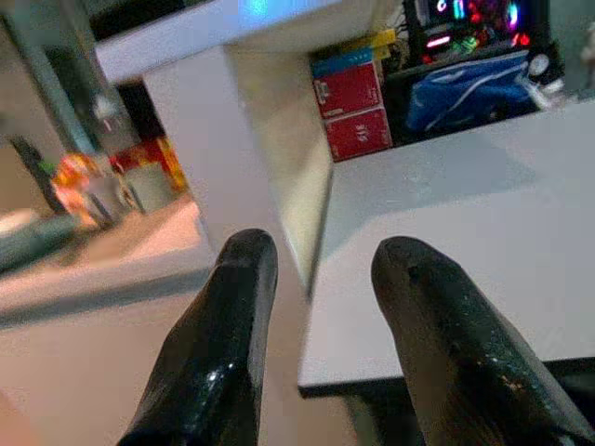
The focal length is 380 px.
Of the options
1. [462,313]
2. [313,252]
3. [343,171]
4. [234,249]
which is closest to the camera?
[462,313]

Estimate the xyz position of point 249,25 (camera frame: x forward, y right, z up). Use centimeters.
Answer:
(35.6, -4.5, 18.5)

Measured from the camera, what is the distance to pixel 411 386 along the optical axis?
80 millimetres

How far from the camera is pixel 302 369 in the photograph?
0.313 metres

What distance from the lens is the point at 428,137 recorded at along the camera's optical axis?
0.936m

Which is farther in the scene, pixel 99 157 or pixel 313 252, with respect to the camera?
pixel 99 157

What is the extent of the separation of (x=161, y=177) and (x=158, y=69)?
15.79 inches

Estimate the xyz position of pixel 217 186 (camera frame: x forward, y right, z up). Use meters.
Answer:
(0.417, -0.089, 0.037)

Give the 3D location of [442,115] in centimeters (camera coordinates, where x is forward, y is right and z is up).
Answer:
(90.6, 35.2, 25.2)

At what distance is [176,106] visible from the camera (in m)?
0.392

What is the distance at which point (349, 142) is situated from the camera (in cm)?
89.1

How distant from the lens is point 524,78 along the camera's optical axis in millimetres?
862

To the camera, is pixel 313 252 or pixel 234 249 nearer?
pixel 234 249

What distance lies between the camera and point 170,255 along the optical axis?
484 millimetres

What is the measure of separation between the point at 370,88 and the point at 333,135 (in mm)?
132

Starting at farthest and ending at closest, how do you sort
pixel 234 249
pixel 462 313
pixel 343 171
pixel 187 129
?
pixel 343 171 > pixel 187 129 > pixel 234 249 > pixel 462 313

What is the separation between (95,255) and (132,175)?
0.217m

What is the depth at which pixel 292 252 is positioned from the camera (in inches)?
17.24

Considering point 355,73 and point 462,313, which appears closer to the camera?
point 462,313

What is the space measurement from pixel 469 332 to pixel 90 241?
2.396ft

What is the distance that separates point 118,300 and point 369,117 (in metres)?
0.640

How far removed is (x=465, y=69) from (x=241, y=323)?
0.977 metres

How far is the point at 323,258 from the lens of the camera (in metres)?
0.472
